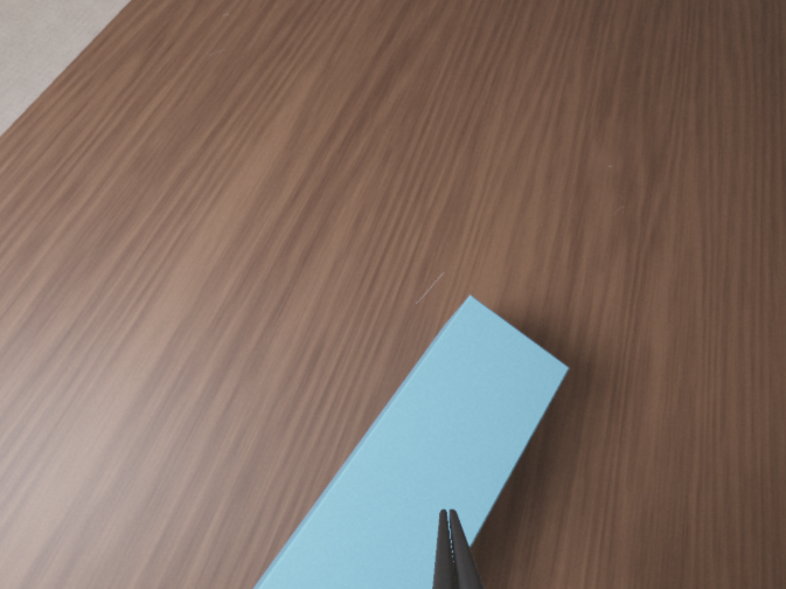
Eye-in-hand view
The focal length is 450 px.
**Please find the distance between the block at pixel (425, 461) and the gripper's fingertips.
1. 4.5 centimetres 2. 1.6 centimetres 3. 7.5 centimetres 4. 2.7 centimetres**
1.

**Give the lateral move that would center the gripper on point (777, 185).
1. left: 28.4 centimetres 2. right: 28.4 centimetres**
2.

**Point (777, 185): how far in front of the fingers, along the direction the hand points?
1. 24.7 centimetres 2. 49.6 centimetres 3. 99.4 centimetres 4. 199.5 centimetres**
1.

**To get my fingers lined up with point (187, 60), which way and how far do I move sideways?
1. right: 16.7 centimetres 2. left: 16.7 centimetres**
2.

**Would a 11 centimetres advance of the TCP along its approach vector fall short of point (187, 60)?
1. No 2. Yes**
2.

